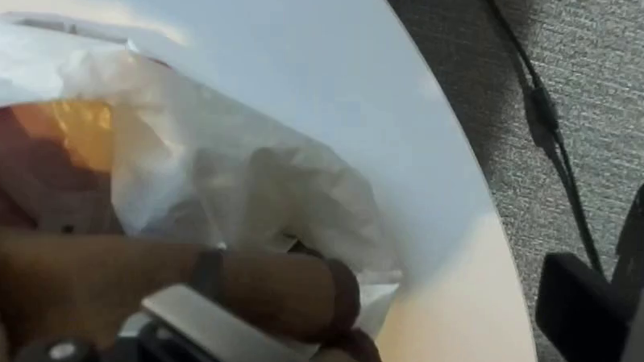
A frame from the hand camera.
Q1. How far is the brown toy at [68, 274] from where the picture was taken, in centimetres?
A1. Roughly 17.1 centimetres.

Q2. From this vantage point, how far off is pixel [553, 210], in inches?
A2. That's 43.5 inches.

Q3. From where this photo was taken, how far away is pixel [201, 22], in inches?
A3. It's 9.6 inches away.

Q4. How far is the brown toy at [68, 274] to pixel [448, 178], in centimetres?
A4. They're about 17.1 centimetres apart.

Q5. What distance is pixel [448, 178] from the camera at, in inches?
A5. Estimated at 10.8 inches.

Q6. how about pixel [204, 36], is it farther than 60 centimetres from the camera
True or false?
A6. false

